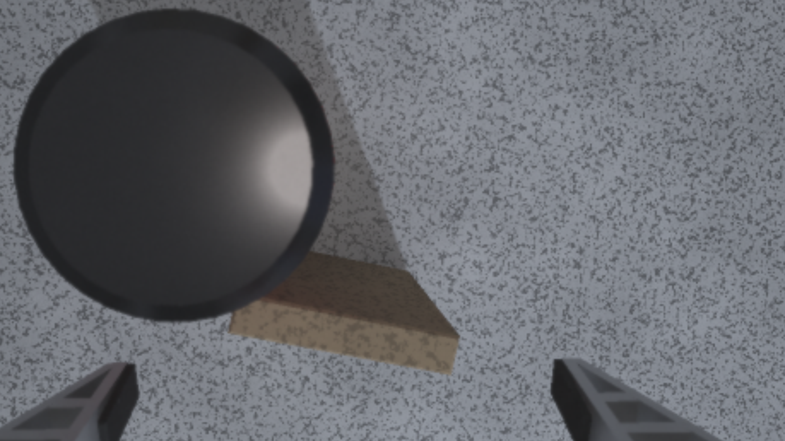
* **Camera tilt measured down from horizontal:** 78°
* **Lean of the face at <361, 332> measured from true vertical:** 90°
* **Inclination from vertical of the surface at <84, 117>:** 90°
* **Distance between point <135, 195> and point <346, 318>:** 7.6 cm
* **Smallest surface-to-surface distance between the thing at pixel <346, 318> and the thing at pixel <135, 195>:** 0.8 cm
